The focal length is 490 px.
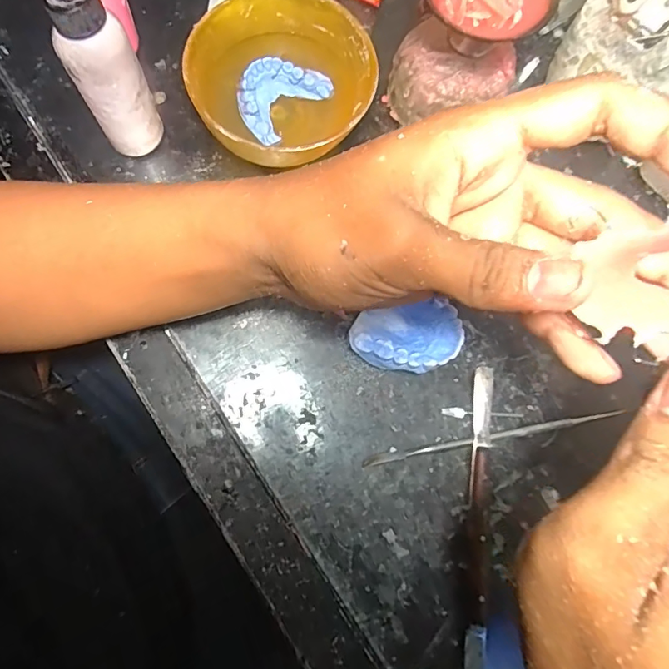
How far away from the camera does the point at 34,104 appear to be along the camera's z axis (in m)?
0.312

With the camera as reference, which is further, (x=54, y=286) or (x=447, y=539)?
(x=447, y=539)

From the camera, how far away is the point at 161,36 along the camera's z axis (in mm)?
331

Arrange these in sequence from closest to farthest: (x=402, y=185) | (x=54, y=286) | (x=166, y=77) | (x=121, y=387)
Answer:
1. (x=402, y=185)
2. (x=54, y=286)
3. (x=166, y=77)
4. (x=121, y=387)

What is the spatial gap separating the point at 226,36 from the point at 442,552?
0.335 meters

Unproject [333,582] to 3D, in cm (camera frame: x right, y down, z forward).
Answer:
(-0.3, 13.6, 29.3)

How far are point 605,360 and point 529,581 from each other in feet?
0.255

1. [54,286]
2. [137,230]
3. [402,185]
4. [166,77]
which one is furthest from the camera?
[166,77]

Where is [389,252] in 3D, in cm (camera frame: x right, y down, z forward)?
(1.7, -2.7, 16.1)

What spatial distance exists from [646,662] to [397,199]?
135mm

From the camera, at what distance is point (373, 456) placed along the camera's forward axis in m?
0.304

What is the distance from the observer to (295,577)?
290 millimetres

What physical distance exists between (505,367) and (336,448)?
116 millimetres

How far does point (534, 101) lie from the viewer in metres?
0.166

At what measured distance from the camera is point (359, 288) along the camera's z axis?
6.78 inches

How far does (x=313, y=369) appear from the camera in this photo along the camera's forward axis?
30.8 centimetres

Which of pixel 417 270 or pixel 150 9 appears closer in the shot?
pixel 417 270

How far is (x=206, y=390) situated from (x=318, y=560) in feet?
0.374

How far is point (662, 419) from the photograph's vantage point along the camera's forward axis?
0.525 ft

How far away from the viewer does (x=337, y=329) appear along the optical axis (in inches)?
12.33

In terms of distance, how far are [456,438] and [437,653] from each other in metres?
0.112

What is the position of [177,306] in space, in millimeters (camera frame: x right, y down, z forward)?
(-79, -14, 237)

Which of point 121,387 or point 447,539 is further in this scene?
point 121,387
